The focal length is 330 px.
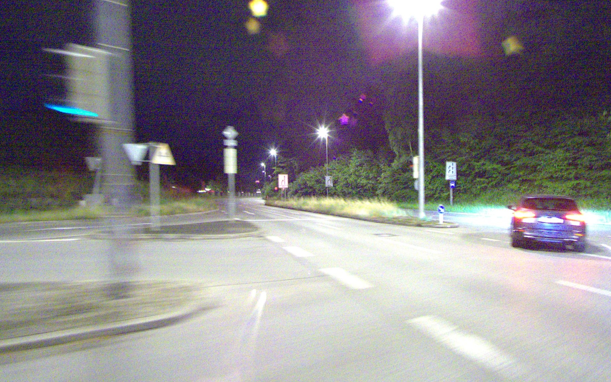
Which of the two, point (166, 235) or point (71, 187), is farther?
point (71, 187)

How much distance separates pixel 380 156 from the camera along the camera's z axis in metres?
41.5

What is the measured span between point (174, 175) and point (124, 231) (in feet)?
231

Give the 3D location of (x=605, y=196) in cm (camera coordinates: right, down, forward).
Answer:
(1931, 35, 2072)

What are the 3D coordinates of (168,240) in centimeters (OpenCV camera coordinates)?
(-415, 145, 1018)

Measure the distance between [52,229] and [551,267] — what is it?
15.5 meters

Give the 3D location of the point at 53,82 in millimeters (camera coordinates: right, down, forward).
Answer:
(-3032, -1250, 4076)

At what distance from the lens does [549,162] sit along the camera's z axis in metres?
23.9

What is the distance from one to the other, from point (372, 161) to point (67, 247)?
129 ft

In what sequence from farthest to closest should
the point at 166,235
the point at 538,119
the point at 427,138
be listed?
the point at 427,138
the point at 538,119
the point at 166,235

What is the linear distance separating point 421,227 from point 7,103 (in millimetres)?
99387

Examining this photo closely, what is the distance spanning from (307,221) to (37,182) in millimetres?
19018

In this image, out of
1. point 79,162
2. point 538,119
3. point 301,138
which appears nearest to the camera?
point 538,119

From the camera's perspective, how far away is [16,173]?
75.3ft

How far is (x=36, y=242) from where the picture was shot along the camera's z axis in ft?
31.4

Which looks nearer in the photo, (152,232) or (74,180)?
(152,232)

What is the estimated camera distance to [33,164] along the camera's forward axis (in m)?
27.9

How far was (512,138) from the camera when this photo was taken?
27.6 m

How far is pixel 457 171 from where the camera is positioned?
31794mm

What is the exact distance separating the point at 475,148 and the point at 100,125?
101 feet

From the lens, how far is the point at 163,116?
12.1 meters

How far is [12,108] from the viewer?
7806 centimetres

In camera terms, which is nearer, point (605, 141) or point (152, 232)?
point (152, 232)
